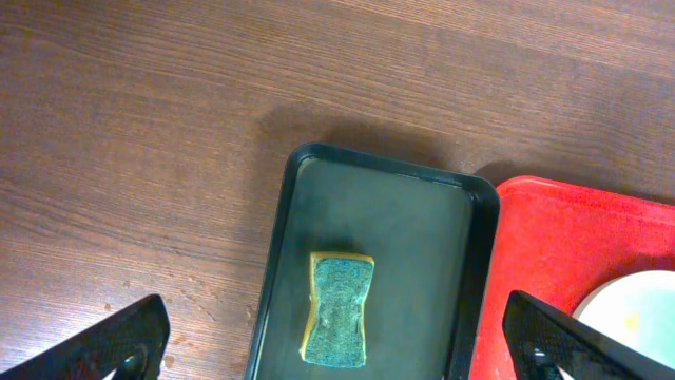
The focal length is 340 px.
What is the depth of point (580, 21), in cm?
35.8
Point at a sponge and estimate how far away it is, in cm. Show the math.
Pixel: (341, 270)
Edge pixels: (310, 307), (363, 312)
Apparent span = sqrt((363 - 310)**2 + (312 - 307)**2) = 53 px
True span ~ 4.7 cm
Depth = focal length * true span / apparent span = 340 * 4.7 / 53 = 30.2 cm
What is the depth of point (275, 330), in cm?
31.4
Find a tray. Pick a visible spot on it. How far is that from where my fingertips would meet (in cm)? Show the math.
Where the fingertips would meet: at (335, 312), depth ~ 9.5 cm
Tray: at (408, 214), depth ~ 32.9 cm
Forward = object depth - fingertip depth = 32.9 - 9.5 = 23.4 cm
Right of the fingertips ~ 6.8 cm
Down from the fingertips ~ -1.1 cm
Distance = sqrt(forward**2 + right**2 + down**2) = sqrt(23.4**2 + 6.8**2 + (-1.1)**2) = 24.4 cm
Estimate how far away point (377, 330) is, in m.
0.322
